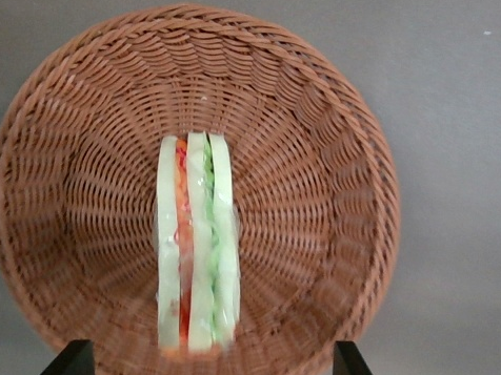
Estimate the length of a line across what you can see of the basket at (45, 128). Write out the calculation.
Physical size: about 28.7 cm
Opposite edges: (52, 347), (333, 67)
Size in the image = sqrt((333 - 52)^2 + (347 - 67)^2) = 397 px
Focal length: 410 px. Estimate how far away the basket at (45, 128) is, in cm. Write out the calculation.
Distance from the camera = focal length * physical size / size in the image = 410 * 28.7 / 397 = 29.6 cm
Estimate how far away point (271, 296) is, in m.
0.336
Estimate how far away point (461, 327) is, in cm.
34.9
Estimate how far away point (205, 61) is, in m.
0.285
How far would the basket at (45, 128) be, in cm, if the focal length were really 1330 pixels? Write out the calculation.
Distance from the camera = focal length * physical size / size in the image = 1330 * 28.7 / 397 = 96.1 cm
